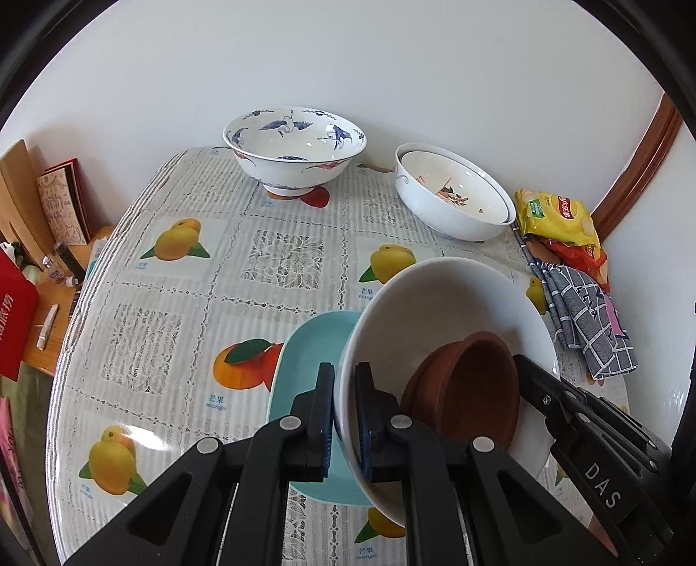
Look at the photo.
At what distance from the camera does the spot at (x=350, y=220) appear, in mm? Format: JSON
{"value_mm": 323}
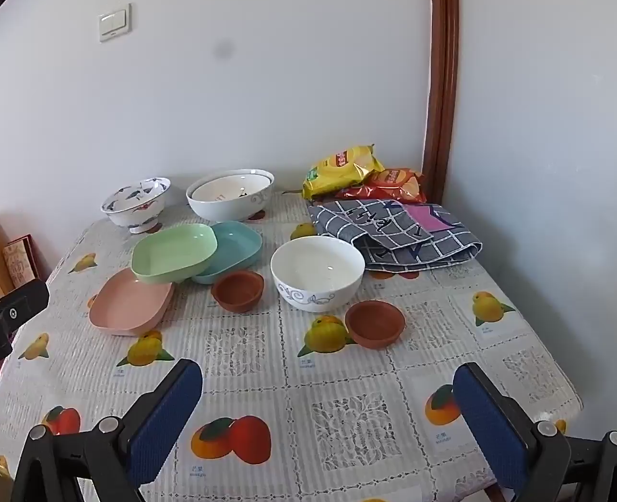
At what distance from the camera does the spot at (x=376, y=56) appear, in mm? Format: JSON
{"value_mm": 613}
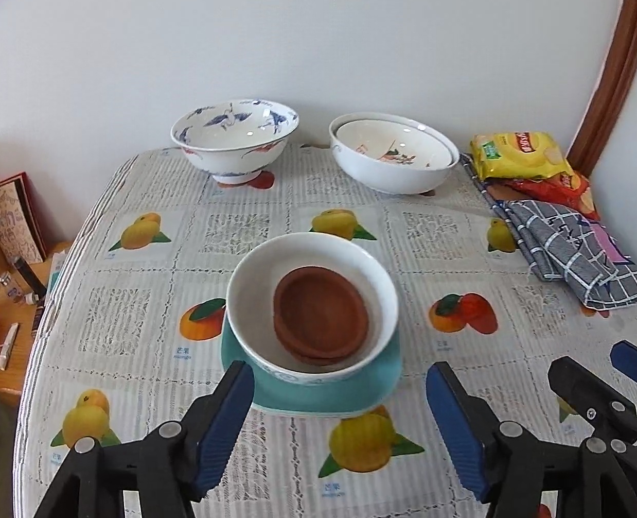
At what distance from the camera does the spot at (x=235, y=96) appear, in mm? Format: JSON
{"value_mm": 471}
